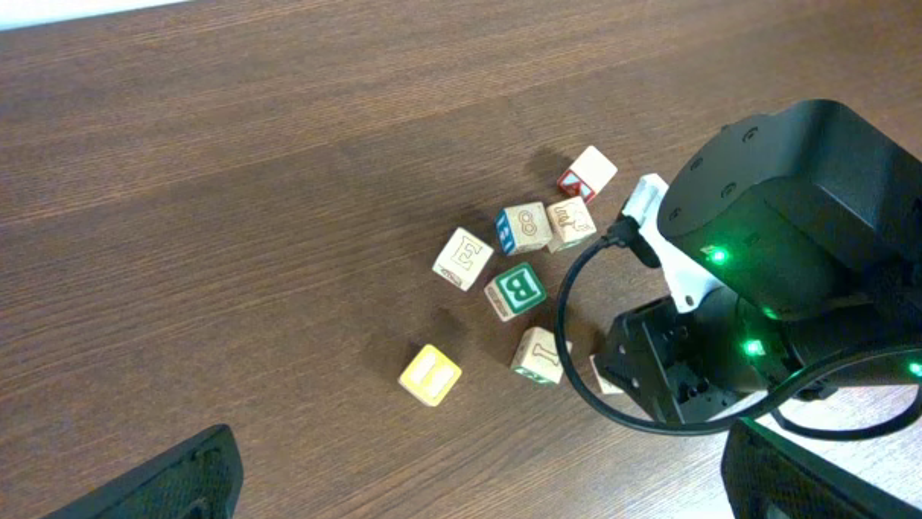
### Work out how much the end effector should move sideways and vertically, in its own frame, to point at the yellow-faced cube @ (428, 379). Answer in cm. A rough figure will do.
Left: 4 centimeters and down: 13 centimeters

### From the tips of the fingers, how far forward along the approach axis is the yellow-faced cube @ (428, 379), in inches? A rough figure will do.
Approximately 7 inches

